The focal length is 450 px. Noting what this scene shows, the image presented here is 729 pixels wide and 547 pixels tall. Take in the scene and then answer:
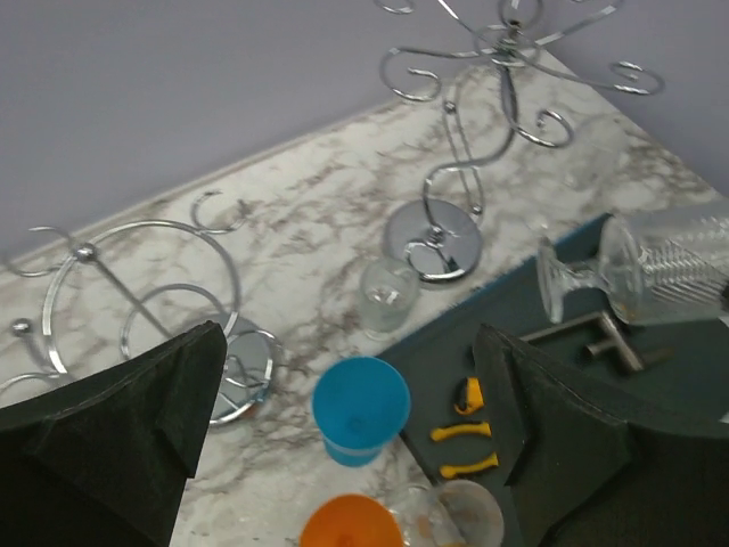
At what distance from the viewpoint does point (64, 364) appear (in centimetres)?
54.5

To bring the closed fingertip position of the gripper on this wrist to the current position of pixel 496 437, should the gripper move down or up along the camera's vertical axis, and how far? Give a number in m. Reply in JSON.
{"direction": "down", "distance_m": 0.028}

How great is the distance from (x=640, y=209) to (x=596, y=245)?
171 millimetres

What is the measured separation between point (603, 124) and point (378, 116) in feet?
1.366

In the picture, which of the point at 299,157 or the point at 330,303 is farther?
the point at 299,157

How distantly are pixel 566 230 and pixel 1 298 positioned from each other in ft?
2.644

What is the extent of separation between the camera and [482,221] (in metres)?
0.692

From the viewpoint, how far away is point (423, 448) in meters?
0.488

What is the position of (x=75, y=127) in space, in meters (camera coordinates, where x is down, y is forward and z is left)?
(-0.182, 0.527, 0.350)

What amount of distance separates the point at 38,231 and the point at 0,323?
129 millimetres

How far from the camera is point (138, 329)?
22.51 inches

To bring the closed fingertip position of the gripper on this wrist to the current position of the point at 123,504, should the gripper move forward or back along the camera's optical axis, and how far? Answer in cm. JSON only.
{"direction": "back", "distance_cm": 5.8}

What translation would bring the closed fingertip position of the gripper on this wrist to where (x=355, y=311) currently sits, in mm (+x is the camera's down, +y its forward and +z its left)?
(25, 457, 10)

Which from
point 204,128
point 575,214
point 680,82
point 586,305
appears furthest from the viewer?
point 680,82

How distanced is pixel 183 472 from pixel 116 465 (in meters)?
0.036

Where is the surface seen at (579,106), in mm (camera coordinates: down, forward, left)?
(-325, 833, -397)

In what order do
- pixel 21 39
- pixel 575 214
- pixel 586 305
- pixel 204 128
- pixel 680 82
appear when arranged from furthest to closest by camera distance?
pixel 680 82 → pixel 575 214 → pixel 204 128 → pixel 586 305 → pixel 21 39

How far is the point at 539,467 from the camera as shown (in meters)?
0.099

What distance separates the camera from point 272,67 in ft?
2.042

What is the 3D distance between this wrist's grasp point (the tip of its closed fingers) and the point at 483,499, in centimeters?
24.7

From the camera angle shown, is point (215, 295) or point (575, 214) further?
point (575, 214)

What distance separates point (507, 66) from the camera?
1.276 ft

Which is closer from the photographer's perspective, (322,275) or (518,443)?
(518,443)

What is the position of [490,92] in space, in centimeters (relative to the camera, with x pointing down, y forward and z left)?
(-34.9, 83.3, -22.9)

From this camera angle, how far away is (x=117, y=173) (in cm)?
61.1

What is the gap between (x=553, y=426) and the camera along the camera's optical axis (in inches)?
3.62

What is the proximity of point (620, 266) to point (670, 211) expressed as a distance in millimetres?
42
